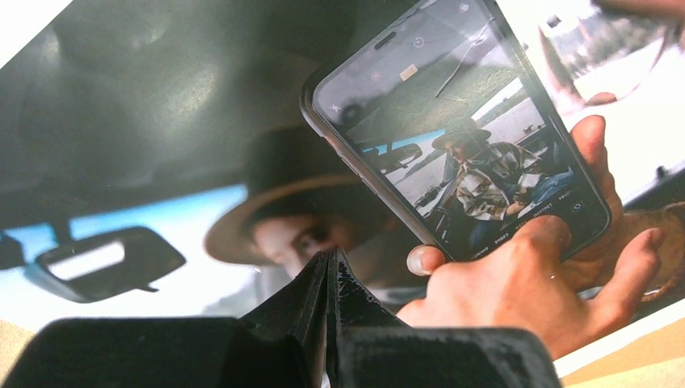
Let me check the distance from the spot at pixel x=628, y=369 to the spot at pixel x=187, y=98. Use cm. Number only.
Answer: 29.1
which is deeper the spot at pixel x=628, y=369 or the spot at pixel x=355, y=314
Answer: spot at pixel x=628, y=369
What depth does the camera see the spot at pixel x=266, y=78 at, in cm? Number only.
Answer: 11.4
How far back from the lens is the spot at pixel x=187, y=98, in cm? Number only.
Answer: 11.4
